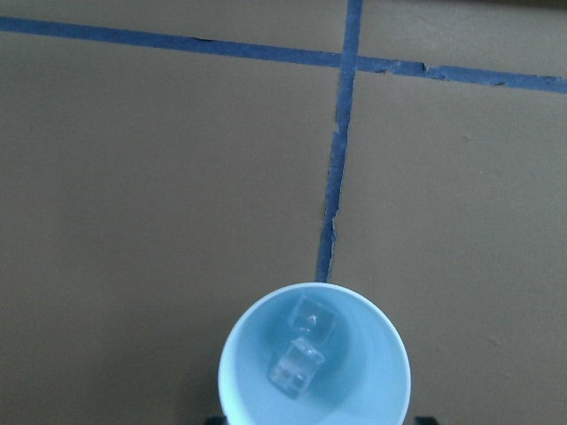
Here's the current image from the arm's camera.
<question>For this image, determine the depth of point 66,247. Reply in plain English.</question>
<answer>Point 66,247 is at a depth of 255 millimeters.</answer>
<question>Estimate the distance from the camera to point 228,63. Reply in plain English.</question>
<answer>In this image, the depth of point 228,63 is roughly 266 millimeters.</answer>
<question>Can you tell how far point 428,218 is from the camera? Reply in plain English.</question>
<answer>The depth at point 428,218 is 253 millimeters.</answer>
